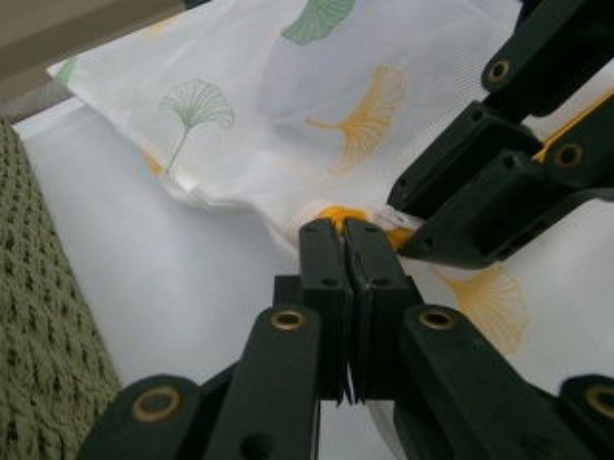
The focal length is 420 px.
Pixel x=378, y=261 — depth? 8.8 cm
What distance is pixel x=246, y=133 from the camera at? 24.3 cm
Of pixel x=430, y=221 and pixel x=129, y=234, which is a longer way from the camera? Pixel x=129, y=234
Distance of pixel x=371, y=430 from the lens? 15.6 cm
